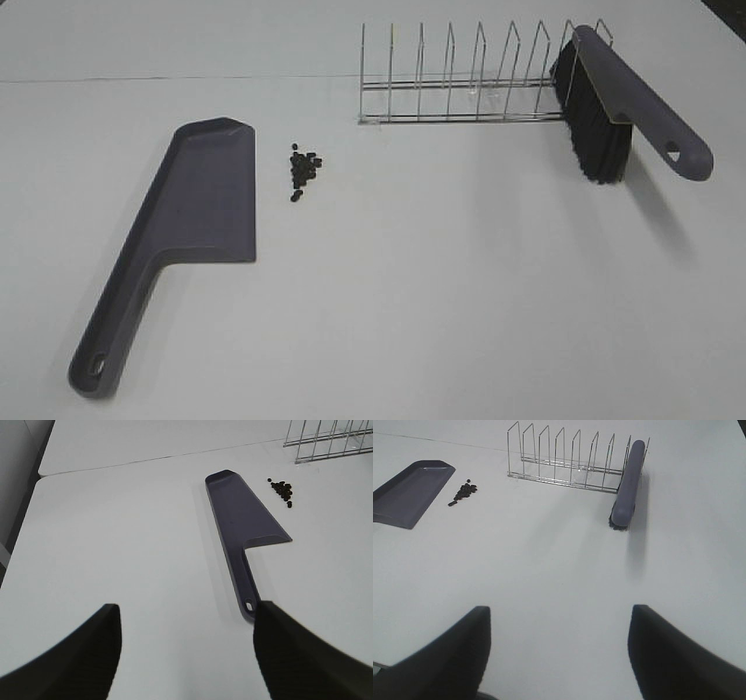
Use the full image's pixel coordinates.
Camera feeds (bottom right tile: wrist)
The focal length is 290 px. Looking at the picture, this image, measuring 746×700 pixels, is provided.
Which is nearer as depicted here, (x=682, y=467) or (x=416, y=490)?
(x=416, y=490)

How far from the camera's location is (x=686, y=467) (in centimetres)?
71.5

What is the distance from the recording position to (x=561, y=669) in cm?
35.8

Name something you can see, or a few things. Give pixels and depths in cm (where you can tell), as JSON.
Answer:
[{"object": "dustpan", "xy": [411, 491], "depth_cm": 61.3}, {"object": "brush", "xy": [627, 481], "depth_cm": 49.8}, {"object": "wire rack", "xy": [565, 461]}, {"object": "beans", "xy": [464, 492], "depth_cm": 61.8}]

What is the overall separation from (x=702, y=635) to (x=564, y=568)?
218mm

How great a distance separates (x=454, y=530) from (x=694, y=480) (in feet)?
1.755

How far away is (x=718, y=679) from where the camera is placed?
0.225ft

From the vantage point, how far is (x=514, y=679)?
1.144 feet

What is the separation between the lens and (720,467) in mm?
715

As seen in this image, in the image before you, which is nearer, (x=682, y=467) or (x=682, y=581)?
(x=682, y=581)

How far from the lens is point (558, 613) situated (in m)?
0.415

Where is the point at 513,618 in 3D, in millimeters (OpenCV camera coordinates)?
(-65, 95, 407)

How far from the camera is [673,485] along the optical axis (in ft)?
2.162

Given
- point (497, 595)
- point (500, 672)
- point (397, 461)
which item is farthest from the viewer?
point (397, 461)

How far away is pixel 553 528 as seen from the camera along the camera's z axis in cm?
54.7

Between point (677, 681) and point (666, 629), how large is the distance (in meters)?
0.019

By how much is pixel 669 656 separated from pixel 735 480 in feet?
2.394

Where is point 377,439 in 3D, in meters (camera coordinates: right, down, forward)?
(-0.483, -0.292, 0.779)
